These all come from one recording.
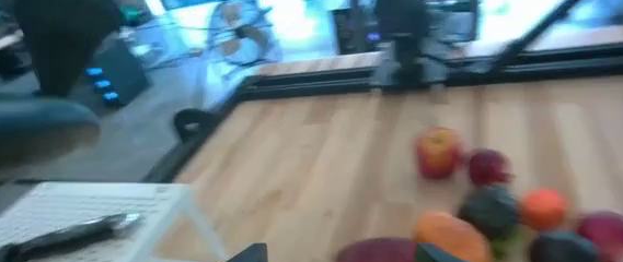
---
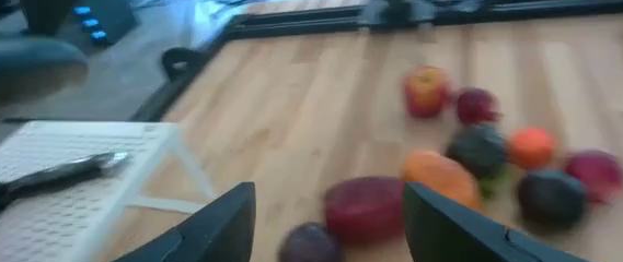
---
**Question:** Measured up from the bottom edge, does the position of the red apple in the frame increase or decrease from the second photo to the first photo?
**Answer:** decrease

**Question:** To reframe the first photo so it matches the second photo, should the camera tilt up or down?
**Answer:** down

